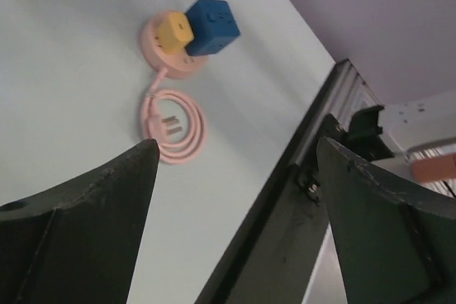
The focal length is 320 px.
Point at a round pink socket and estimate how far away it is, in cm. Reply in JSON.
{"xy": [181, 64], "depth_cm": 46.5}
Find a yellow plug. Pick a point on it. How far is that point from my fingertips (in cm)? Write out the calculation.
Where the fingertips would meet: at (235, 146), depth ~ 14.9 cm
Yellow plug: at (175, 33), depth ~ 42.2 cm
Forward = object depth - fingertip depth = 42.2 - 14.9 = 27.3 cm
Right of the fingertips ~ -8.2 cm
Down from the fingertips ~ -11.6 cm
Distance = sqrt(forward**2 + right**2 + down**2) = sqrt(27.3**2 + (-8.2)**2 + (-11.6)**2) = 30.8 cm
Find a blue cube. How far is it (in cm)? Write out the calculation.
Location: (210, 16)
Edge pixels: (213, 0), (213, 54)
Span in the image = 54 - 0 = 54 px
Actual span ~ 7.7 cm
Distance = focal length * actual span / span in the image = 320 * 7.7 / 54 = 45.6 cm
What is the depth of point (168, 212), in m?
0.407
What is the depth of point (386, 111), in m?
0.526
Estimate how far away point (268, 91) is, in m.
0.605
